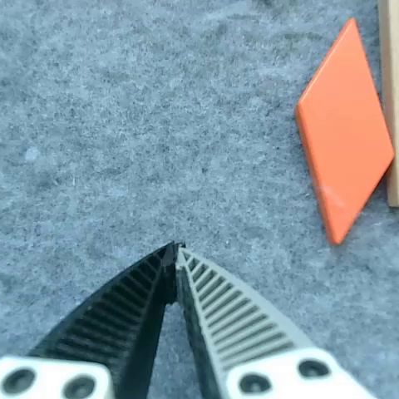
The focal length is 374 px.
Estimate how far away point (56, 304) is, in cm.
13.4
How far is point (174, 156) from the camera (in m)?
0.13
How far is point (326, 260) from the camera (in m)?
0.12
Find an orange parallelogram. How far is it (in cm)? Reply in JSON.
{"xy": [345, 130], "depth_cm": 12.0}
